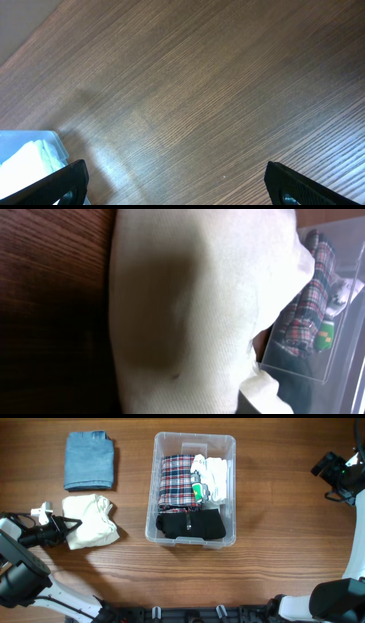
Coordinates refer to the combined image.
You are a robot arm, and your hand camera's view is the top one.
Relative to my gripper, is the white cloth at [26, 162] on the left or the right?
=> left
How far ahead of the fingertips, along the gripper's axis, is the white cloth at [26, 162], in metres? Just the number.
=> 0.173
